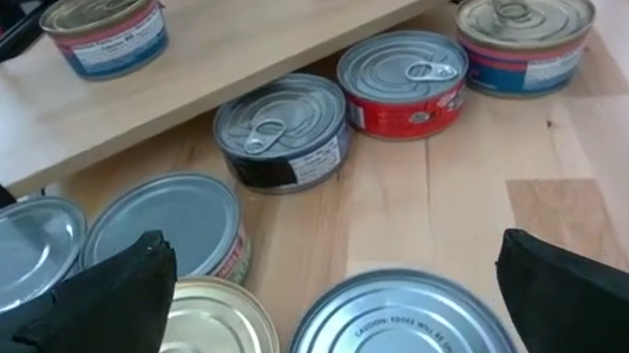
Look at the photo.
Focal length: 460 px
Q1. Checking: how far is the silver-lidded tin near (404,349) from my camera right now?
A1. 17 cm

Q2. Checking: how far is the point at (418,221) from my camera right now?
A2. 26 cm

Q3. Checking: how far is the point at (18,106) from my camera right now?
A3. 33 cm

Q4. Checking: how far is the point at (553,117) from my camera right now?
A4. 30 cm

Q5. Checking: how far is the point at (86,206) from my camera right now?
A5. 31 cm

